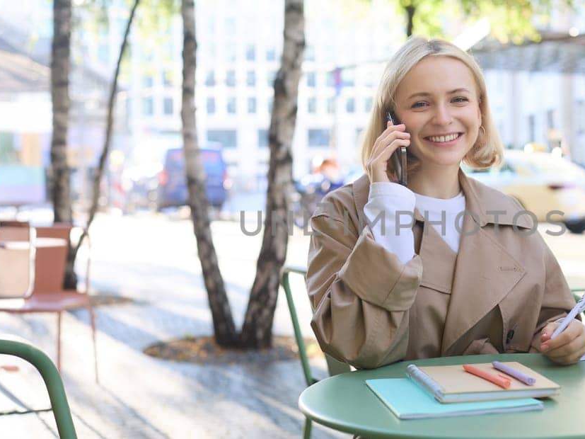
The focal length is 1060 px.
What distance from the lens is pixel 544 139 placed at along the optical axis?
37.8 m

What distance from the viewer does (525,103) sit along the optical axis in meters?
40.7

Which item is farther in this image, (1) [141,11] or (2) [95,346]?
(1) [141,11]

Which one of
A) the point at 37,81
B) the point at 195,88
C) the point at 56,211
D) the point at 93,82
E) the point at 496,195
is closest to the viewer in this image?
the point at 496,195

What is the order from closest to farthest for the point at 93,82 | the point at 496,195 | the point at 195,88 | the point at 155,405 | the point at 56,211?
the point at 496,195
the point at 155,405
the point at 195,88
the point at 56,211
the point at 93,82

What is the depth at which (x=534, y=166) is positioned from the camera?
16.7 metres

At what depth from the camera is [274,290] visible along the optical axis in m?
6.94

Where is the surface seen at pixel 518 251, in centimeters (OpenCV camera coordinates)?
(53, 8, 245)

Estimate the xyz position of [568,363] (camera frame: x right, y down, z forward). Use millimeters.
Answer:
(568, 298, 2149)

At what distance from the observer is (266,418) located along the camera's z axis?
5164 millimetres

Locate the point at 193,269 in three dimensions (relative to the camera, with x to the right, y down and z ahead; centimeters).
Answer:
(-123, 62, 1344)

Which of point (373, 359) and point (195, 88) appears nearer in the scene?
point (373, 359)

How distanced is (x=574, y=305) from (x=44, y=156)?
1708 cm

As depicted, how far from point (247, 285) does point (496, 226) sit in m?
8.91

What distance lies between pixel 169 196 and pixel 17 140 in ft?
31.3

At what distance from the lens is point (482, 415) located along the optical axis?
1.70m

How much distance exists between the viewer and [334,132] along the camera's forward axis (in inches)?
1040

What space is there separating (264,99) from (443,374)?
72182 mm

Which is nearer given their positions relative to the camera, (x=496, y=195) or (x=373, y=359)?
(x=373, y=359)

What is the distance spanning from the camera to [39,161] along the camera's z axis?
18.5 metres

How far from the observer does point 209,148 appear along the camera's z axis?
28.1 metres

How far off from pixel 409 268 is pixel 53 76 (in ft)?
27.2

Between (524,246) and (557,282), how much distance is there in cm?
12
